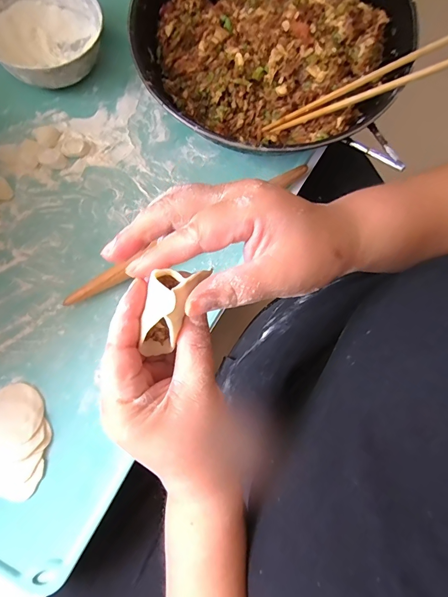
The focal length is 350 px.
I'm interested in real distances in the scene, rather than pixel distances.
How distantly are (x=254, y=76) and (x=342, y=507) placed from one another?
1.419 feet

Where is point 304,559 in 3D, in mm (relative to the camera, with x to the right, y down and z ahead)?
(38, 124, 165)

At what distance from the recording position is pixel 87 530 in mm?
349

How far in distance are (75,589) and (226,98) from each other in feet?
1.938

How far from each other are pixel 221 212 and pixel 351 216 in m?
0.083

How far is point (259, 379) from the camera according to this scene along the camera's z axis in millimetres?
320

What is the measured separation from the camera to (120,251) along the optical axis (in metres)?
0.195

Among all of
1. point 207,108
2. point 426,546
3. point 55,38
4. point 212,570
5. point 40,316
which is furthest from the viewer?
point 55,38

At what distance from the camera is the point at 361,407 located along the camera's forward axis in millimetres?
190

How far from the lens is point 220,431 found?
0.186m

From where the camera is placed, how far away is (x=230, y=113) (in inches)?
16.62

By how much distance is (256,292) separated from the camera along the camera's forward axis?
188 millimetres

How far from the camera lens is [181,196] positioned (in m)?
0.194

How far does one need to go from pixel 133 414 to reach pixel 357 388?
0.400 feet

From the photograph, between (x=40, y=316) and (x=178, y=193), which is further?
(x=40, y=316)

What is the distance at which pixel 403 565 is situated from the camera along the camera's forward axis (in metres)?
0.143

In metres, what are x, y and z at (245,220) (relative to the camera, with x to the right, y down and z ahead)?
(0.011, -0.040, 0.183)

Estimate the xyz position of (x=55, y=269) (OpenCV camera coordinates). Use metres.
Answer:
(-0.197, -0.033, 0.408)

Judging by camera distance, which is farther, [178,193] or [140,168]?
[140,168]

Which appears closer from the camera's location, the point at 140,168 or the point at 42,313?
the point at 42,313

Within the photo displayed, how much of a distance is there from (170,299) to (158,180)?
310mm

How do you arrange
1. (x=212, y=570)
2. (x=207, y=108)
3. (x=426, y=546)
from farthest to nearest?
(x=207, y=108), (x=212, y=570), (x=426, y=546)

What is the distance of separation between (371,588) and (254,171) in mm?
436
